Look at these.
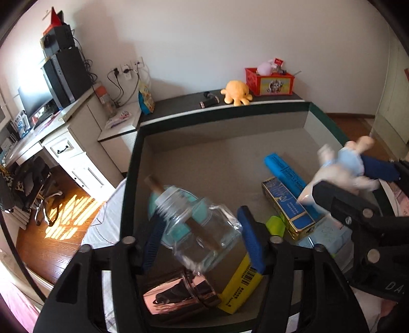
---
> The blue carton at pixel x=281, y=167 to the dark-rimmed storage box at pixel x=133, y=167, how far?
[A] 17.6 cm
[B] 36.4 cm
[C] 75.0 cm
[A]
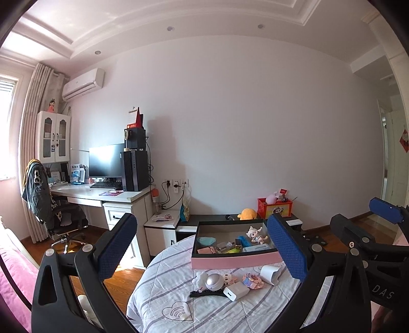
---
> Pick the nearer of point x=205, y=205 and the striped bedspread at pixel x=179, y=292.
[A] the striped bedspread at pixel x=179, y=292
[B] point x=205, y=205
[A]
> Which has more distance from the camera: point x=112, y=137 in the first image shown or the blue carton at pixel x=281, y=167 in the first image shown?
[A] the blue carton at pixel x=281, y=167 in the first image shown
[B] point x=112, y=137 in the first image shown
[B]
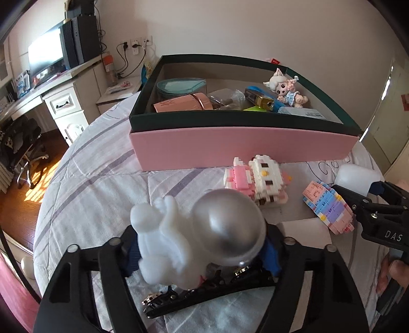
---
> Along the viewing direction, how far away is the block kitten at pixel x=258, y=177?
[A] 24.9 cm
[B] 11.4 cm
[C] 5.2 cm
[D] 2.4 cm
[B]
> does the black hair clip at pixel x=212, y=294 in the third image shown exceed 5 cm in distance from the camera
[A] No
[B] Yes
[B]
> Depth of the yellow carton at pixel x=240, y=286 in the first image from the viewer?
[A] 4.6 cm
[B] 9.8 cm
[B]
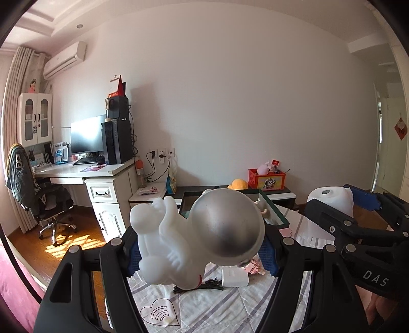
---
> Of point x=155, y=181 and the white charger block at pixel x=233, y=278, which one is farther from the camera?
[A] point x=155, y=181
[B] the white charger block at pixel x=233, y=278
[A]
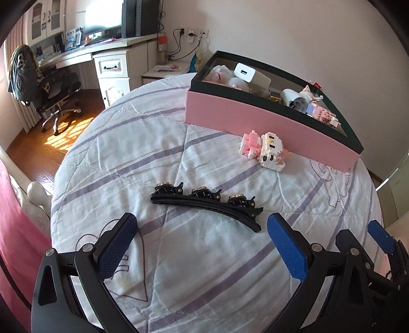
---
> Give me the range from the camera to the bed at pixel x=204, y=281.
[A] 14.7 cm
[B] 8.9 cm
[B]
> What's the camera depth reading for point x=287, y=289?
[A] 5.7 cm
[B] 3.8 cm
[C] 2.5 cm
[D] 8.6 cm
[D]
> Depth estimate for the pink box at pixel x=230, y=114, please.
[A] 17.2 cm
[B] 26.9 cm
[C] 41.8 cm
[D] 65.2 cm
[A]
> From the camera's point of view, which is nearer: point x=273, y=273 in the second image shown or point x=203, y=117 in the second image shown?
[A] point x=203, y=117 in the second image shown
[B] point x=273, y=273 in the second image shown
[B]
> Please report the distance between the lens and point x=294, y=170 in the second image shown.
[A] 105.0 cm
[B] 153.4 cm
[B]
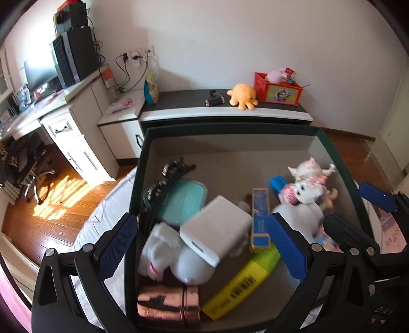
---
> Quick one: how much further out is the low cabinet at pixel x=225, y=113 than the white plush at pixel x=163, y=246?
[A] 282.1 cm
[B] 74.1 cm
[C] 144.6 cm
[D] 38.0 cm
[B]
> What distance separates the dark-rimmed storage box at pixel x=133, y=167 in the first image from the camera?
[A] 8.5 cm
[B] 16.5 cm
[B]
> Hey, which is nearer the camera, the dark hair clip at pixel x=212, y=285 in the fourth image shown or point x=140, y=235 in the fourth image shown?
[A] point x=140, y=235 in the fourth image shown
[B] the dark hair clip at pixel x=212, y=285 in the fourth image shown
[A]
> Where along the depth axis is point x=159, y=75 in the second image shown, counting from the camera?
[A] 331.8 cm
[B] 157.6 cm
[B]
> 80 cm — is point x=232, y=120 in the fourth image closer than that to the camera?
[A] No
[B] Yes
[A]
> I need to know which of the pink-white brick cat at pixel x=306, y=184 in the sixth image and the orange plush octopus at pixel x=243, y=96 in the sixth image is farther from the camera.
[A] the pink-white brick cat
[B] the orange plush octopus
[B]
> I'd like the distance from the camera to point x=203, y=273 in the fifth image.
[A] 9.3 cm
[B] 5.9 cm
[A]
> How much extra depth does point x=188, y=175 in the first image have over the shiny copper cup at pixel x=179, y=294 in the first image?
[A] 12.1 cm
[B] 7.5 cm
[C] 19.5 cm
[A]
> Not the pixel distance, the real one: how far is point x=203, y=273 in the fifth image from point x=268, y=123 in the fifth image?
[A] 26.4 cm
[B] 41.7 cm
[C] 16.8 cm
[C]
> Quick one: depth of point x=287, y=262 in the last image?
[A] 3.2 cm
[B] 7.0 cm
[B]
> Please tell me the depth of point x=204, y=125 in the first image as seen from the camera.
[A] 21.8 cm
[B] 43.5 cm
[A]
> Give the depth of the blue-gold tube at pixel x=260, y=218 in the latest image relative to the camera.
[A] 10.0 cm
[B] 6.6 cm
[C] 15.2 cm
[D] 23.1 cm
[C]
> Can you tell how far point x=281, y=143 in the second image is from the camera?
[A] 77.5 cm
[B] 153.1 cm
[B]
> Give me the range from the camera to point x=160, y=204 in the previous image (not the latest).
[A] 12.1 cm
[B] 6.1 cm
[A]
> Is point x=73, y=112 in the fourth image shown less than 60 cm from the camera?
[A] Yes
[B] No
[B]
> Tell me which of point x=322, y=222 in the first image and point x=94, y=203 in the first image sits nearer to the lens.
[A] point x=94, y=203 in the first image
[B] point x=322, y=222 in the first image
[B]
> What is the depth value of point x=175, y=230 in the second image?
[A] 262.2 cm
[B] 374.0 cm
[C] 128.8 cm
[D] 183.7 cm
[C]
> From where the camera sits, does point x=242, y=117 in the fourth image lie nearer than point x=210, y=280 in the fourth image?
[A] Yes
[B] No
[B]
